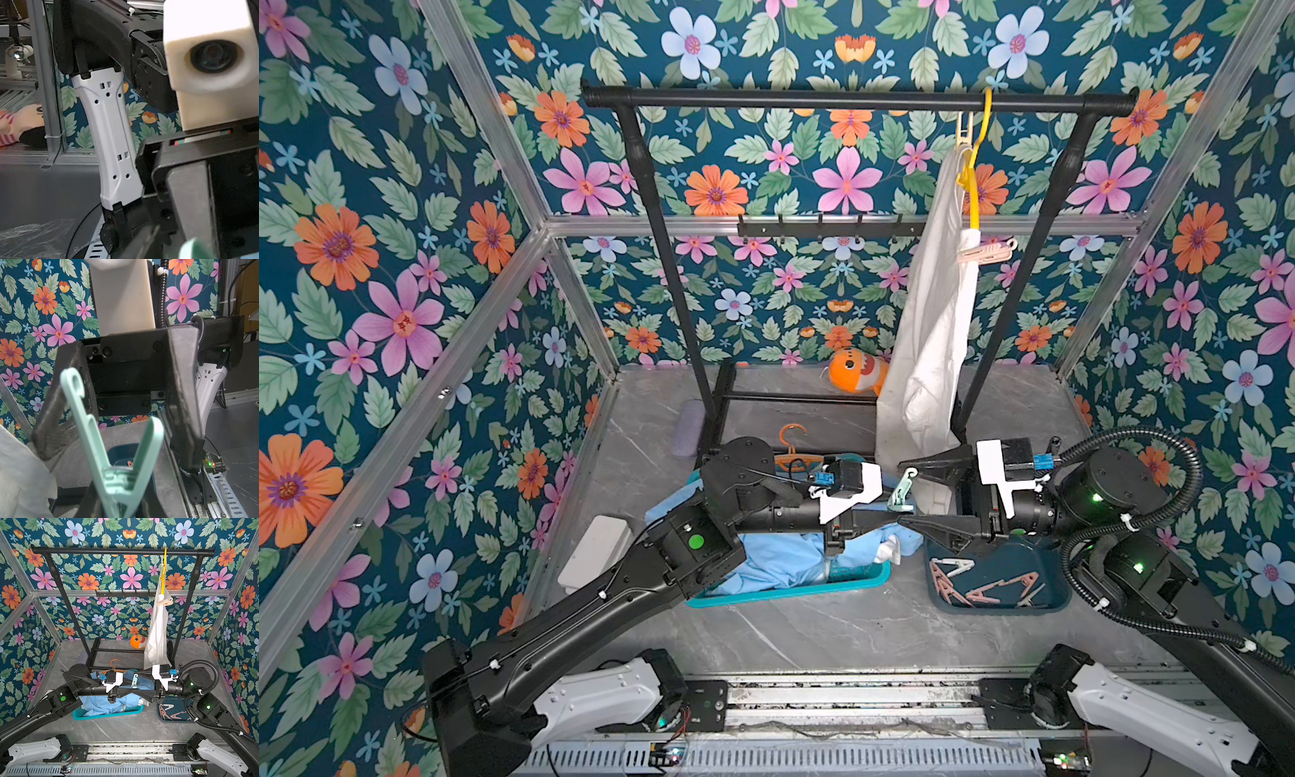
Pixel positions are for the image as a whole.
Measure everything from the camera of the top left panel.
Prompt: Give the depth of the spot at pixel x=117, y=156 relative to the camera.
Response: Roughly 0.524 m

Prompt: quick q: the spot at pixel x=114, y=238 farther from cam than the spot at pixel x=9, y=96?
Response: No

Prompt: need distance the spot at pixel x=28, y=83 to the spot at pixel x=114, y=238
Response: Roughly 0.841 m

